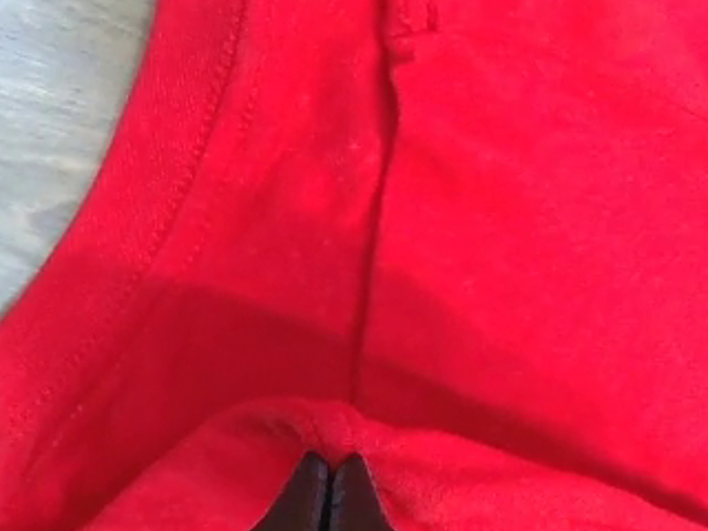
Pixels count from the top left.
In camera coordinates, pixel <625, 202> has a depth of 20.8 cm.
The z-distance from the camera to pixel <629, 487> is 22.6 cm.
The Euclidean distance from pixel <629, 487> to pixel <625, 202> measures 7.7 cm.
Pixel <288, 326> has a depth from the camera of 19.8 cm.
